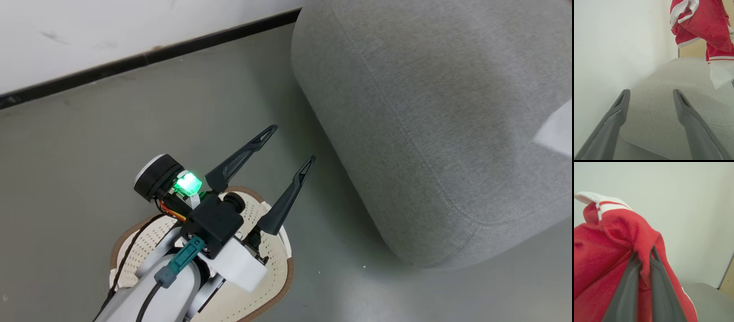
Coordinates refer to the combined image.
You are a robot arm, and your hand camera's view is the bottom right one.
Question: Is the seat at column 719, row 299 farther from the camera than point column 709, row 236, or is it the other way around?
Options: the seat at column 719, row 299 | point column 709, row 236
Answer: point column 709, row 236

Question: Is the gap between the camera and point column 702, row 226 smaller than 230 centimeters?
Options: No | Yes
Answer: Yes

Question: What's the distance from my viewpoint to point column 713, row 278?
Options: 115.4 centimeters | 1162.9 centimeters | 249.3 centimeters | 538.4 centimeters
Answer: 115.4 centimeters

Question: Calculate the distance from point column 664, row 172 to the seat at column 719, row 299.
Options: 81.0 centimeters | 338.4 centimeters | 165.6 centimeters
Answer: 81.0 centimeters

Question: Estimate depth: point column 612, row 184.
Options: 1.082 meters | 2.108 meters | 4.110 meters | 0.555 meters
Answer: 0.555 meters

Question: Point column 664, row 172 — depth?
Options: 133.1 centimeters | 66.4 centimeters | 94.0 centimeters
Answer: 66.4 centimeters

